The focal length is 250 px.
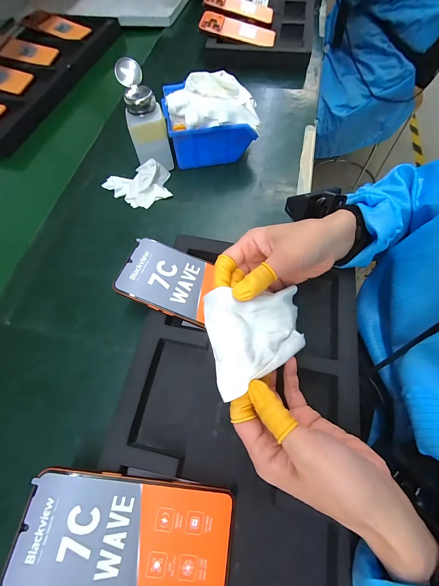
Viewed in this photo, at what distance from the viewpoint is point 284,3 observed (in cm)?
58.6

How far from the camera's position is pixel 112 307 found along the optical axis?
12.48 inches

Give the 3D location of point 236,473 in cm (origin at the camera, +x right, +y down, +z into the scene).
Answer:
(1.6, 16.7, 23.2)

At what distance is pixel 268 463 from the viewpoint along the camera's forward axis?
179mm

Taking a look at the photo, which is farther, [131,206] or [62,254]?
[131,206]

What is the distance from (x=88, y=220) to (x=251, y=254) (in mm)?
264

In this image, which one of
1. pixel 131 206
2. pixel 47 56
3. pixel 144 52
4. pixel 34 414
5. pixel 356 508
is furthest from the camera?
pixel 144 52

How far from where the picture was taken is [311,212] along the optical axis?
0.282 metres

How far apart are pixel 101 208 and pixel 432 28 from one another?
948 millimetres

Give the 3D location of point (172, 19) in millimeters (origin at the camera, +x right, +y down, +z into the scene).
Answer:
(-112, -649, 594)

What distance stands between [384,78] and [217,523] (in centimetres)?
107.6

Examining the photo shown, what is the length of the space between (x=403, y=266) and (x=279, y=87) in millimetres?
463

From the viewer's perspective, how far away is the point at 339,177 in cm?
128.8

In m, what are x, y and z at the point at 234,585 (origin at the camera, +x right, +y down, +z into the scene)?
(0.012, 0.235, 0.201)

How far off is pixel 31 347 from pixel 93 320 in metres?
0.072

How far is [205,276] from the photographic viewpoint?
291 millimetres

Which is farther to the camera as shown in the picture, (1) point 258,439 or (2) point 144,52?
(2) point 144,52

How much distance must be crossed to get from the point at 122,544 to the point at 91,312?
0.225 m

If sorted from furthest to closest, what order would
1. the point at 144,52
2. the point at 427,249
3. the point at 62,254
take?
the point at 144,52 → the point at 62,254 → the point at 427,249

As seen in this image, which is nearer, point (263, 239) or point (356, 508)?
point (356, 508)

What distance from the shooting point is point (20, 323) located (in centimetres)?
30.4

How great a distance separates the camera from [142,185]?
1.236 ft

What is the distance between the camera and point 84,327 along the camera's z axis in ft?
1.003
